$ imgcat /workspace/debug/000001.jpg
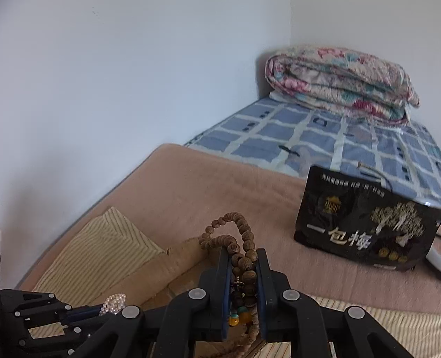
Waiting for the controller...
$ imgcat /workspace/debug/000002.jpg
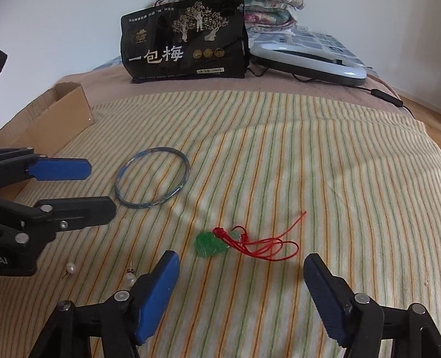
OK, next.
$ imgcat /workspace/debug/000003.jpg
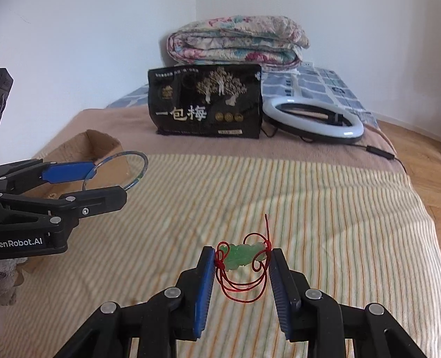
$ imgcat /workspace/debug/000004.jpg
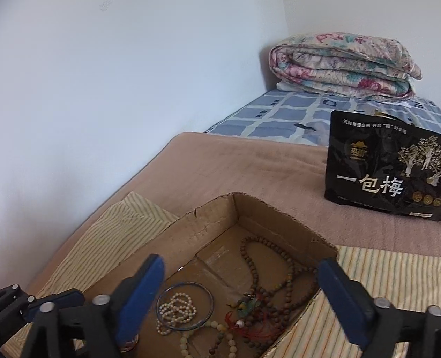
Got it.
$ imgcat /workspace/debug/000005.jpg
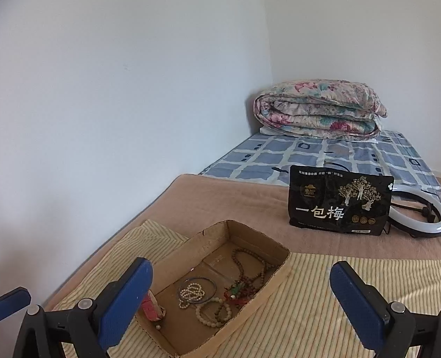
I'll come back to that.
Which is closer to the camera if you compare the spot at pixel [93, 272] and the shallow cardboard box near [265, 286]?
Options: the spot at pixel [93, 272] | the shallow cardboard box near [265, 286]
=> the shallow cardboard box near [265, 286]
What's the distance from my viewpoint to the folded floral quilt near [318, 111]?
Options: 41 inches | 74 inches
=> 41 inches
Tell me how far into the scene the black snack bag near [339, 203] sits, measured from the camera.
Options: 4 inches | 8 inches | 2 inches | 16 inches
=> 16 inches
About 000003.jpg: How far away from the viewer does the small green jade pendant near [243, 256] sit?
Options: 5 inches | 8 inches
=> 5 inches
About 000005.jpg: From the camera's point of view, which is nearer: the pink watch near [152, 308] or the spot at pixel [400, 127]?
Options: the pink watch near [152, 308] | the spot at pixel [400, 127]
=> the pink watch near [152, 308]
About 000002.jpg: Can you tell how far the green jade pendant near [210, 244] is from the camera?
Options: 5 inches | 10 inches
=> 5 inches
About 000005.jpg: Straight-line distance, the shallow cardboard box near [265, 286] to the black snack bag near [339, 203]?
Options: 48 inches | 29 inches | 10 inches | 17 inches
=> 10 inches
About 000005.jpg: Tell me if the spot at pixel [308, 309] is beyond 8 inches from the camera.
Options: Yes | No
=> Yes
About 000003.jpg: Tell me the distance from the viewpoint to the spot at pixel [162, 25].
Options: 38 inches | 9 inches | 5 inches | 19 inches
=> 38 inches
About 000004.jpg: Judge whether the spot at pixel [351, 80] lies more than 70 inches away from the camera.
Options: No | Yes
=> No
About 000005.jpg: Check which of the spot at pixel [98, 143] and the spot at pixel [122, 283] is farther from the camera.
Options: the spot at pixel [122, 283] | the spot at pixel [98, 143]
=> the spot at pixel [98, 143]
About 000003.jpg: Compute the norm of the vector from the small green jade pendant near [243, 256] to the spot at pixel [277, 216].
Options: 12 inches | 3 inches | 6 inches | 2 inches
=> 6 inches
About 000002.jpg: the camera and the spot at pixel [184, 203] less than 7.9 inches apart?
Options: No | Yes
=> Yes
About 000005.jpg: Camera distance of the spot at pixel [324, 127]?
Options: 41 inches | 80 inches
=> 41 inches
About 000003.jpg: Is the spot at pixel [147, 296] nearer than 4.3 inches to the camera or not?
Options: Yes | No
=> No
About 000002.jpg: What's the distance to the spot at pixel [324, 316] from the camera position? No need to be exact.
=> 3 inches
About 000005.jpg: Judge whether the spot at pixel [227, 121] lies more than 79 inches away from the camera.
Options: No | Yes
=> No
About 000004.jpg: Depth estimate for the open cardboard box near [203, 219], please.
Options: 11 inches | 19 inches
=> 11 inches
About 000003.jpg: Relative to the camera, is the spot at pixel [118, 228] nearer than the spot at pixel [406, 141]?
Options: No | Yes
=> Yes
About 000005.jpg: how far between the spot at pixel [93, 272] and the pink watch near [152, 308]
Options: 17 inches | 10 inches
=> 10 inches
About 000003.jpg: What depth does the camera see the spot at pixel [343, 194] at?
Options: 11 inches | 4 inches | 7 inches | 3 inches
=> 11 inches
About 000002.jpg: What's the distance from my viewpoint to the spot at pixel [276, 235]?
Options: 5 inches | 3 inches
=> 5 inches
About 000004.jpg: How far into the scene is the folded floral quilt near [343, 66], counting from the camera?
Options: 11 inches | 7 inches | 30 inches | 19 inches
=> 30 inches
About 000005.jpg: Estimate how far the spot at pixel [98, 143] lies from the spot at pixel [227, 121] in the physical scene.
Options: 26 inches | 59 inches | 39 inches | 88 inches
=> 26 inches
